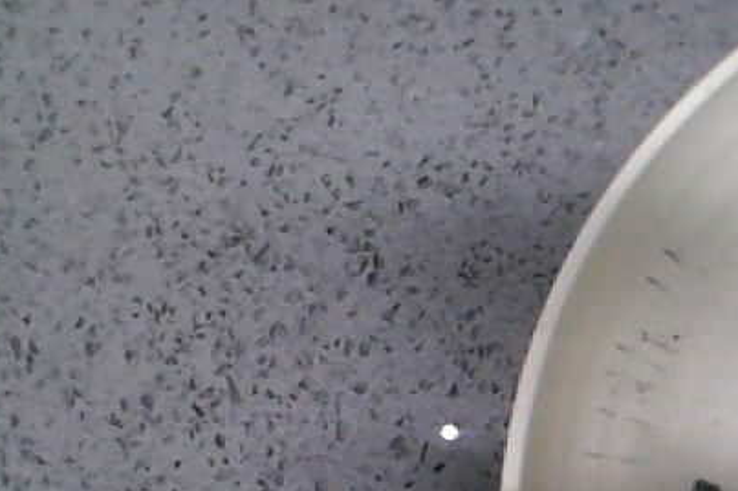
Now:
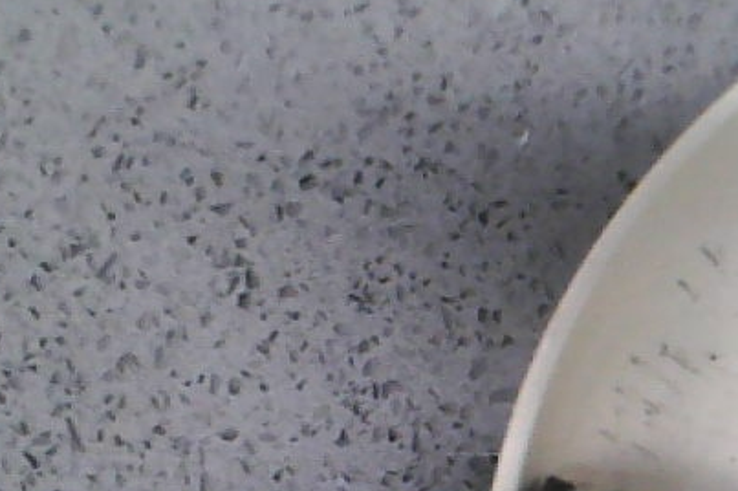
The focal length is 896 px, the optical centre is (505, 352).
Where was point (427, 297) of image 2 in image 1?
[524, 273]
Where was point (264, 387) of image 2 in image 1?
[389, 349]
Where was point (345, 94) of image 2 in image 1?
[456, 111]
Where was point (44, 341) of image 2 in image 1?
[210, 314]
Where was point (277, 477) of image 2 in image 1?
[399, 423]
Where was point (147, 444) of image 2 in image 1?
[293, 396]
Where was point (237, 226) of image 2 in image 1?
[367, 219]
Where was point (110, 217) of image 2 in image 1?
[265, 213]
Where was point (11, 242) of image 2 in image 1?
[185, 235]
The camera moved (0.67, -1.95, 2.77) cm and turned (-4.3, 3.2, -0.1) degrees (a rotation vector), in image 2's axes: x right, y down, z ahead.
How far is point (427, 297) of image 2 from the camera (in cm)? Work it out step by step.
Same point in image 1: (524, 273)
Lens distortion: small
With the camera's turn undone = (524, 273) rotated by (4.3, -3.2, 0.1) degrees = (474, 205)
Disparity in y = 205 - 297 = -92 px
Pixels from centre = 205 - 352 = -147 px
Depth = (focal length · move down - pixels from centre · move ahead) / disparity = (896 · (-1.95) - (-147) · 2.77) / (-92) = (-1747.2 - (-407.19)) / (-92) = -1340.01 / (-92) = 14.6 cm
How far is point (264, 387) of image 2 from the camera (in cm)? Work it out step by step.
Same point in image 1: (389, 349)
Lens distortion: small
With the camera's turn undone = (389, 349) rotated by (4.3, -3.2, 0.1) degrees = (337, 281)
Disparity in y = 281 - 387 = -106 px
Pixels from centre = 281 - 352 = -71 px
Depth = (focal length · move down - pixels from centre · move ahead) / disparity = (896 · (-1.95) - (-71) · 2.77) / (-106) = (-1747.2 - (-196.67)) / (-106) = -1550.53 / (-106) = 14.6 cm
